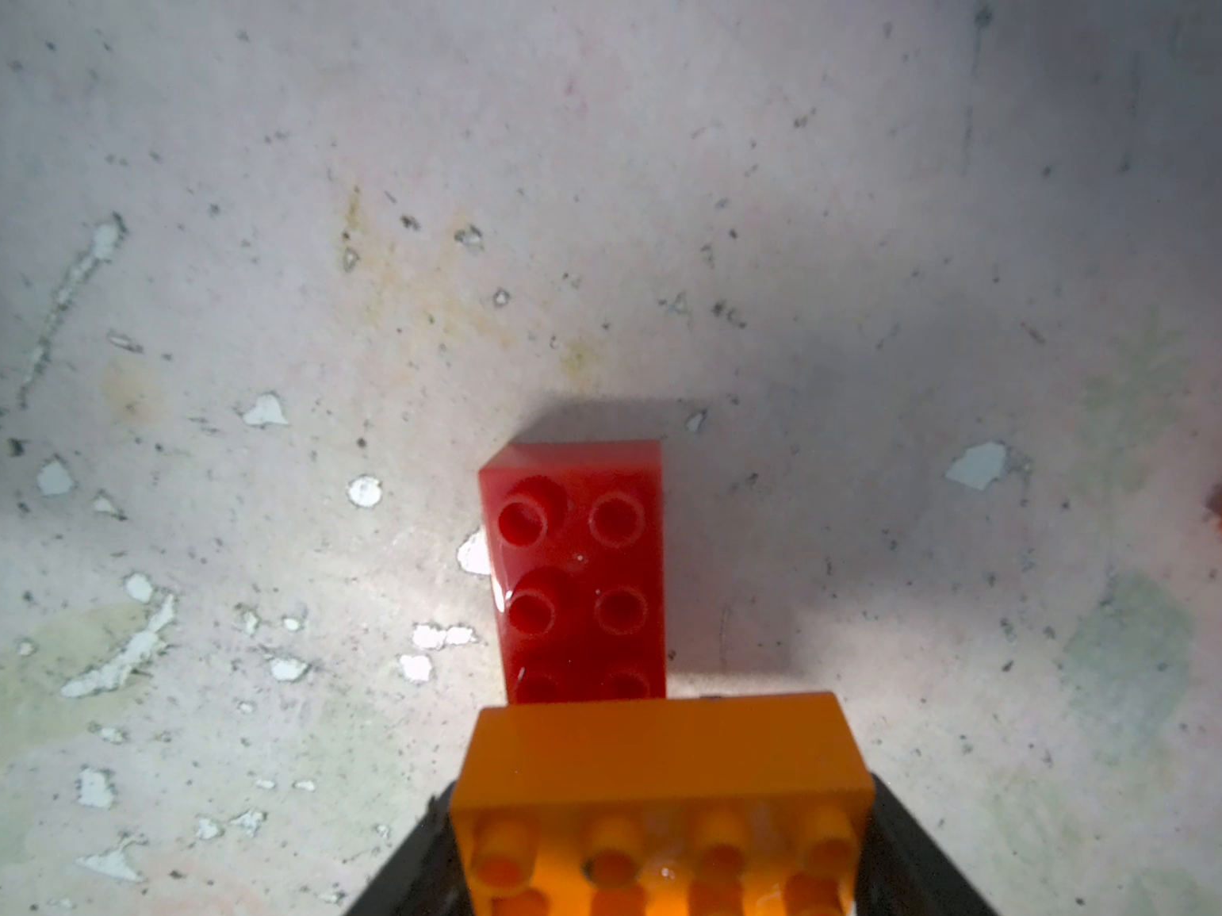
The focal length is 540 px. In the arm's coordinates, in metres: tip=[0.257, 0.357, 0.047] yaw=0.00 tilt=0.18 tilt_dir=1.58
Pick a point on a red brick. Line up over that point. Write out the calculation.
Red brick: at (576, 568)
Spot straight below the gripper: (653, 794)
Error right in the image: about -0.013 m
Error up in the image: about 0.036 m
Image right, in the arm's axes = (cos(yaw), sin(yaw)) = (cos(0.00), sin(0.00)) = (1.000, 0.000)
Image up, in the arm's axes = (-sin(yaw), cos(yaw)) = (0.000, 1.000)
Move = error right * image right + error up * image up = -0.013 * (1.000, 0.000) + 0.036 * (0.000, 1.000) = (-0.013, 0.036) m
Goal = tip + move = (0.257, 0.357) + (-0.013, 0.036) = (0.244, 0.393) m
Distance to move = sqrt((-0.013)^2 + 0.036^2) = 0.038 m
Lined up to begin with (within 0.02 m)? 0.038 >= 0.02, so no
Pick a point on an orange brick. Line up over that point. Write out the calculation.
Orange brick: at (660, 775)
Spot straight below the gripper: (653, 794)
Error right in the image: about 0.002 m
Error up in the image: about 0.015 m
Image right, in the arm's axes = (cos(yaw), sin(yaw)) = (cos(0.00), sin(0.00)) = (1.000, 0.000)
Image up, in the arm's axes = (-sin(yaw), cos(yaw)) = (0.000, 1.000)
Move = error right * image right + error up * image up = 0.002 * (1.000, 0.000) + 0.015 * (0.000, 1.000) = (0.002, 0.015) m
Goal = tip + move = (0.257, 0.357) + (0.002, 0.015) = (0.259, 0.372) m
Distance to move = sqrt(0.002^2 + 0.015^2) = 0.015 m
Lined up to begin with (within 0.02 m)? 0.015 < 0.02, so yes
